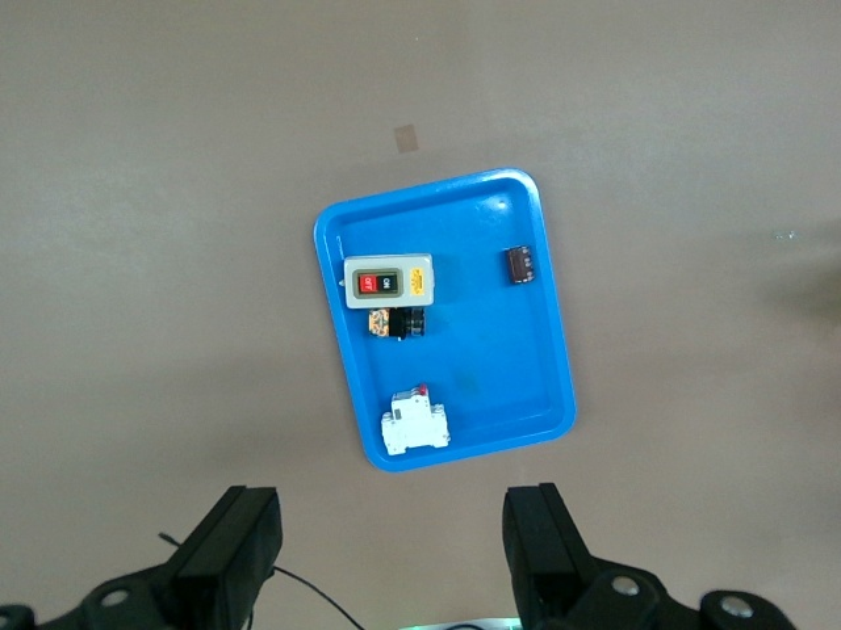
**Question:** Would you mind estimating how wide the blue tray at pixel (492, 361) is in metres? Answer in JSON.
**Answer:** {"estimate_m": 0.262}

